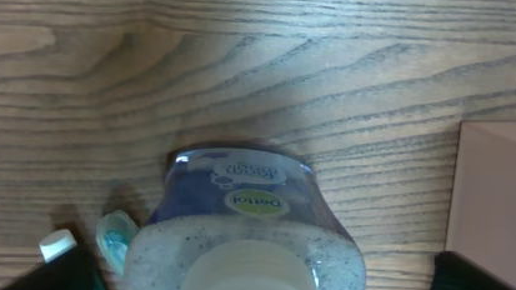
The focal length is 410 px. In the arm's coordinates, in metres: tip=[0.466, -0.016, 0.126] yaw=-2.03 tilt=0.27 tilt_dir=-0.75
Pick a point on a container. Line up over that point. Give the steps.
Container: at (244, 275)
Where the gripper would land: (253, 196)
Gap right in the image ≈ -0.005 m
Gap up in the image ≈ -0.011 m
Image right, in the arm's axes = (cos(yaw), sin(yaw)) = (cos(-2.03), sin(-2.03)) = (-0.443, -0.896)
Image up, in the arm's axes = (-sin(yaw), cos(yaw)) = (0.896, -0.443)
Move = gap right × image right + gap up × image up = -0.005 × (-0.443, -0.896) + (-0.011) × (0.896, -0.443) = (-0.008, 0.009) m
New position = tip + move = (0.466, -0.016) + (-0.008, 0.009) = (0.458, -0.007) m
Distance to move = √((-0.008)² + 0.009²) = 0.012 m
Lined up before the move (within 0.02 m)? 0.012 < 0.02, so yes
